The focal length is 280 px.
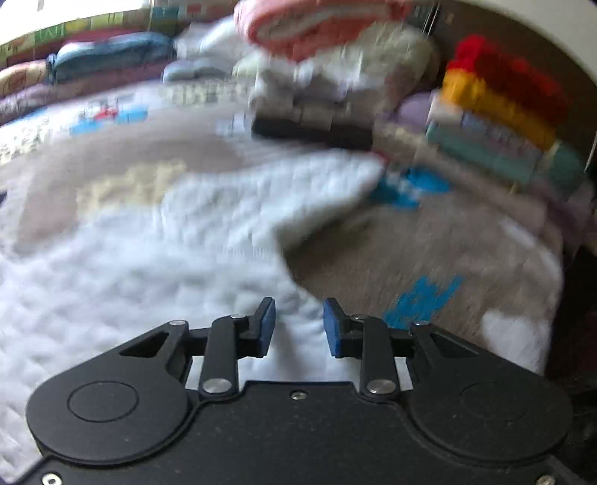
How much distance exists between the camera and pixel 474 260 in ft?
0.835

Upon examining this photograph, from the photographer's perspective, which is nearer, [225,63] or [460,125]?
[460,125]

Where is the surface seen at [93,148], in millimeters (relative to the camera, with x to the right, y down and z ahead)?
(-328, -147, 335)

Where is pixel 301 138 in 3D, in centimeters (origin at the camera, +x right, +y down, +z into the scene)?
(0.2, -15.4, 39.9)

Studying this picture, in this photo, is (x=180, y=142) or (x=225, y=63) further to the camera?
(x=225, y=63)

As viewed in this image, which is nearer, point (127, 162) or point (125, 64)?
point (127, 162)

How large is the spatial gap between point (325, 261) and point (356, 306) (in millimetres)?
48

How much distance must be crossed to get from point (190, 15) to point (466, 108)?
1.549m

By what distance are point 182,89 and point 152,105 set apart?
0.786 ft

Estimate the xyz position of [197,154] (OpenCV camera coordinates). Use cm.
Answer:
(-14.0, -11.8, 34.7)

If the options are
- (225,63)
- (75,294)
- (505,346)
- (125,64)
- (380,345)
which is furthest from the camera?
(225,63)

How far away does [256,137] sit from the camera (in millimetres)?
414

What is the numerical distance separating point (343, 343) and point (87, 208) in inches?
10.98

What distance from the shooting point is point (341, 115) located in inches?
16.01

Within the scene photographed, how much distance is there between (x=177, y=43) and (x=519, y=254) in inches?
52.19

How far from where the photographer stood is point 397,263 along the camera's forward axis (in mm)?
232

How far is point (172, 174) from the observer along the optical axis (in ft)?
0.979

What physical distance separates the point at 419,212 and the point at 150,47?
3.817 feet

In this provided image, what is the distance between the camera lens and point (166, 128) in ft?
1.380

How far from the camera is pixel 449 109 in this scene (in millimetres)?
346

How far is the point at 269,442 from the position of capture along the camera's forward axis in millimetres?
45

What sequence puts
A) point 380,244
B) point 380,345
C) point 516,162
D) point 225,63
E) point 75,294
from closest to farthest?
1. point 380,345
2. point 75,294
3. point 380,244
4. point 516,162
5. point 225,63

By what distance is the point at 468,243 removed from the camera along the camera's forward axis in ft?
0.910
